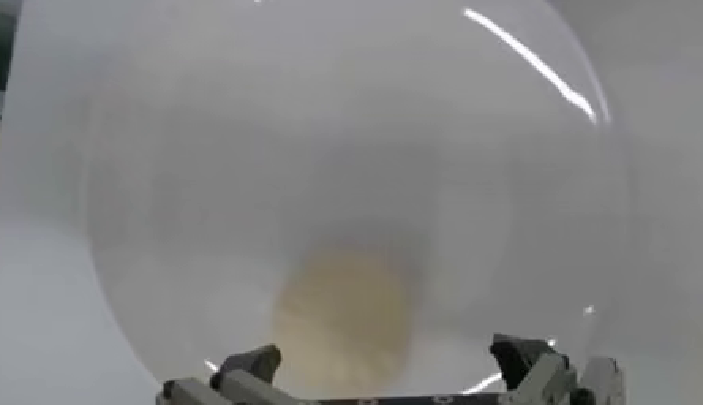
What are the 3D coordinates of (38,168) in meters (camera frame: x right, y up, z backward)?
(-0.186, 0.020, -0.313)

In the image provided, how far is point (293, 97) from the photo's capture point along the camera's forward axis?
1.052 ft

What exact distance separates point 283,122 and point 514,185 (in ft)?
0.48

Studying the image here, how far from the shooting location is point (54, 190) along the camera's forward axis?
312 mm

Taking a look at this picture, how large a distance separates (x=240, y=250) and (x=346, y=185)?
0.244 feet

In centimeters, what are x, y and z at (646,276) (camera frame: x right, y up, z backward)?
(18.9, -4.7, -32.6)

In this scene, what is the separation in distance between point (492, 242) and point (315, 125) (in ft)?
0.43

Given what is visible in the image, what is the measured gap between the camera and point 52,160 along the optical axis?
314 mm

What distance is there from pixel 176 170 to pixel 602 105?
0.865 feet

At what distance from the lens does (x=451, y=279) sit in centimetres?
31.5

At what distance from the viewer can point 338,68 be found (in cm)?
32.4

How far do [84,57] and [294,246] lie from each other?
6.74 inches

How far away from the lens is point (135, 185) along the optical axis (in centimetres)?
30.7

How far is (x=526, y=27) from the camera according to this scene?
327mm

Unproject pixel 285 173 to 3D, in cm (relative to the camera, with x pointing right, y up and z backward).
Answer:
(-4.0, 1.7, -31.7)

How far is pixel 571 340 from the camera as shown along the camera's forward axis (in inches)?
12.40

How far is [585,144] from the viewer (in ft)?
1.06

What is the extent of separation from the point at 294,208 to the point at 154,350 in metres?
0.12
